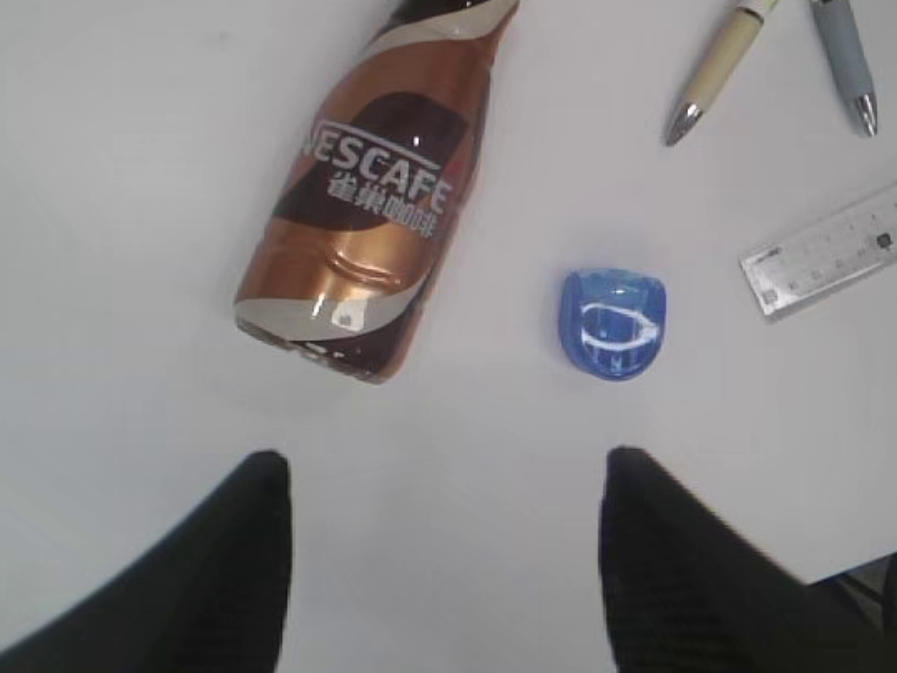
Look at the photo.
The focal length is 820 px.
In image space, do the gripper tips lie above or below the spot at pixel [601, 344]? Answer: In the image, the gripper tips are below the spot at pixel [601, 344].
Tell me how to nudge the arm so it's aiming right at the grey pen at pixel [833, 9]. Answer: 5.8 inches right and 2.4 inches up should do it.
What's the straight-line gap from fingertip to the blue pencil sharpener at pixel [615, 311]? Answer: About 7.3 inches from the blue pencil sharpener at pixel [615, 311].
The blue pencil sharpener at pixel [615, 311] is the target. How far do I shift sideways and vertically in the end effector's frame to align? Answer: In the gripper's frame, pointing the fingers straight at the blue pencil sharpener at pixel [615, 311] calls for a shift of 2.4 inches right and 1.5 inches down.
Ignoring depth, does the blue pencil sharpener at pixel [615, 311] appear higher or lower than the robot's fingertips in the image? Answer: In the image, the blue pencil sharpener at pixel [615, 311] appears higher than the robot's fingertips.
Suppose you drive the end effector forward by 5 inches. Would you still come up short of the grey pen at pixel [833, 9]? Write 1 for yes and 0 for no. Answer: 1
